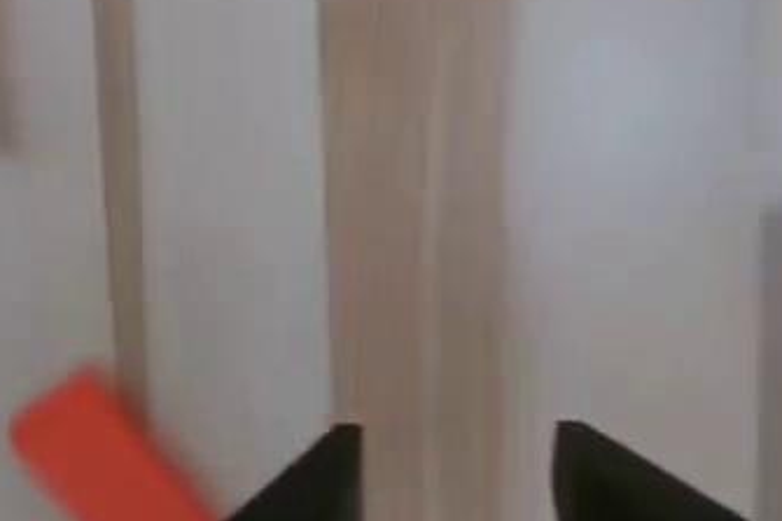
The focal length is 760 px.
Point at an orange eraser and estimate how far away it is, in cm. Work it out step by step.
Location: (89, 454)
Edges: (67, 511), (148, 444)
Size in pixels = √((148 - 67)² + (511 - 444)²) = 105 px
Real size ≈ 2.2 cm
Depth = focal length × real size / size in pixels = 760 × 2.2 / 105 = 15.9 cm
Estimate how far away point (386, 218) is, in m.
0.156
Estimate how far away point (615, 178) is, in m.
0.156
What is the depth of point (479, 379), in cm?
16.1
